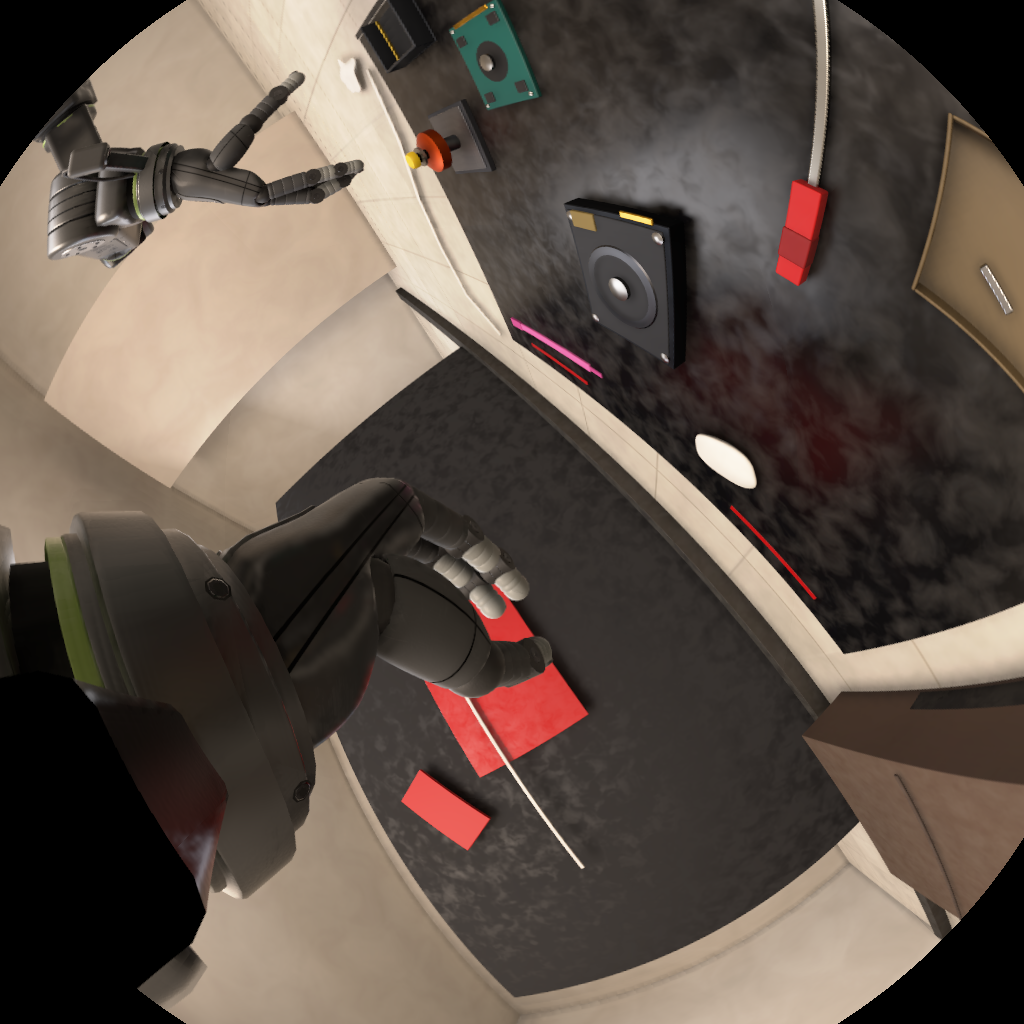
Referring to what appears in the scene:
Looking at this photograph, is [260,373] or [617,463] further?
[260,373]

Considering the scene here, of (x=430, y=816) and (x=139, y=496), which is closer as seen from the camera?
(x=430, y=816)

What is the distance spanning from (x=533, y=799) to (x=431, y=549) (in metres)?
0.92

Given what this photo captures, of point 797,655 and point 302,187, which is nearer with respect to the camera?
point 302,187

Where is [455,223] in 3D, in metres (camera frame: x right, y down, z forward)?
(-0.150, -0.768, 0.755)

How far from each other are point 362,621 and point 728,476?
59.5 cm

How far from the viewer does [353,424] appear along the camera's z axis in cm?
300.1

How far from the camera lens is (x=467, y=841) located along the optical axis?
717 millimetres

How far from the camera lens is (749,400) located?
392mm

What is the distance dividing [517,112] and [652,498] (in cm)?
95.1

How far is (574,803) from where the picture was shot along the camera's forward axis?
0.73 m

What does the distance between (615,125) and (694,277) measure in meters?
0.20

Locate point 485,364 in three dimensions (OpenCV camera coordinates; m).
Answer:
(-0.114, -0.635, 1.486)

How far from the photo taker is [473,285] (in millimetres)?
1024

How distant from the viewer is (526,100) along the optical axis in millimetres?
252

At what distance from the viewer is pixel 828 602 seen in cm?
44.4

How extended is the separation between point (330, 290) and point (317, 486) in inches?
46.12

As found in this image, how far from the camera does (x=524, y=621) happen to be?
999mm

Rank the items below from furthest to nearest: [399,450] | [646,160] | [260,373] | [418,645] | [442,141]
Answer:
1. [260,373]
2. [399,450]
3. [442,141]
4. [646,160]
5. [418,645]

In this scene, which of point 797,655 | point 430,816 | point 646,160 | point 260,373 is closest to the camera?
point 646,160

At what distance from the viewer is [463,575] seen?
6.26 inches

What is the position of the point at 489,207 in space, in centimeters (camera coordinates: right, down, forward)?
(-4.5, -60.9, 55.4)

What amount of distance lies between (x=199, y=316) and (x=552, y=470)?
206.8 cm
